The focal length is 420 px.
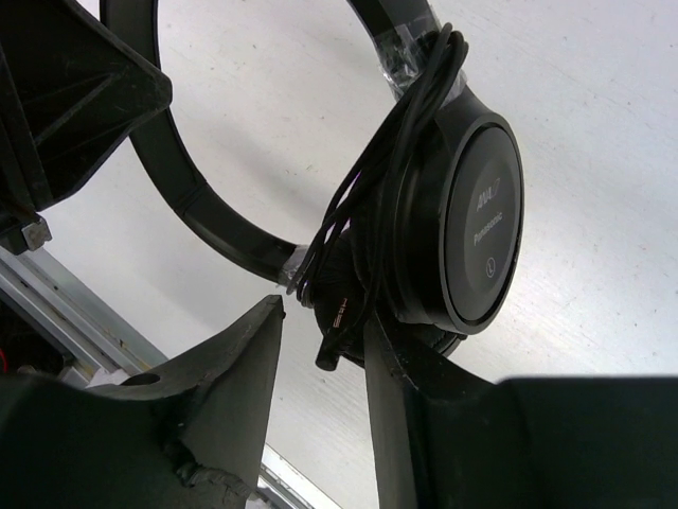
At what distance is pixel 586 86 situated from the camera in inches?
12.87

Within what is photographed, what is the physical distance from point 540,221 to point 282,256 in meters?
0.221

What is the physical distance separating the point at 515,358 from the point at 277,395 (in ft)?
0.623

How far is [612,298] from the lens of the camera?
309mm

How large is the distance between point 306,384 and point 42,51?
277mm

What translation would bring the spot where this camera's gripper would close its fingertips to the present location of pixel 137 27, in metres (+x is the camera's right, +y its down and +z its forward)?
(-0.069, -0.104, 0.003)

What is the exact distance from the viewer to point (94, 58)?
13.5 cm

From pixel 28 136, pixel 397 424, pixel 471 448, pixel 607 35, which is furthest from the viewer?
pixel 607 35

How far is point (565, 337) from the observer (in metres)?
0.311

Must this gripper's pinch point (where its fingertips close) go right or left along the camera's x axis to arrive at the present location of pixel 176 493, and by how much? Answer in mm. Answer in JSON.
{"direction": "left", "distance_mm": 19}

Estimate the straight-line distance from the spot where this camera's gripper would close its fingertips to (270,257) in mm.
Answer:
65

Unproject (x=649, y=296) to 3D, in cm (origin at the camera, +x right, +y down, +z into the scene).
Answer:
(23.1, 2.6, 30.6)

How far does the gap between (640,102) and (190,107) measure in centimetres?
37.5

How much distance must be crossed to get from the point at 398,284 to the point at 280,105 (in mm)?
279

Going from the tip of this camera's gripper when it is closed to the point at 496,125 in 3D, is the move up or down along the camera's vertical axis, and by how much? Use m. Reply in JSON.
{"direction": "up", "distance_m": 0.062}

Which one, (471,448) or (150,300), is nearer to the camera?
(471,448)

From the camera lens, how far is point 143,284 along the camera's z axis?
365 mm

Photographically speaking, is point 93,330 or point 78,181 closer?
point 78,181

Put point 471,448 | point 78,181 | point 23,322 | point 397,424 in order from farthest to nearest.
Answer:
point 23,322 > point 78,181 > point 397,424 > point 471,448

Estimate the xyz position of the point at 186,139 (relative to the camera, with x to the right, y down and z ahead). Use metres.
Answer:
(-0.137, -0.109, 0.372)

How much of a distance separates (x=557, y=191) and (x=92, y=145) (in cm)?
31.3

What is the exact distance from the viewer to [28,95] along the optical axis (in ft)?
0.394

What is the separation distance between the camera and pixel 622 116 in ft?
1.053

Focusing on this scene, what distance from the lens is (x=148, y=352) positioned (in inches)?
14.21

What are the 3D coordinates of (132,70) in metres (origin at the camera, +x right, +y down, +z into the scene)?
(-0.076, -0.070, 0.151)

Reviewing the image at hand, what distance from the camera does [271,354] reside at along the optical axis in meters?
0.132
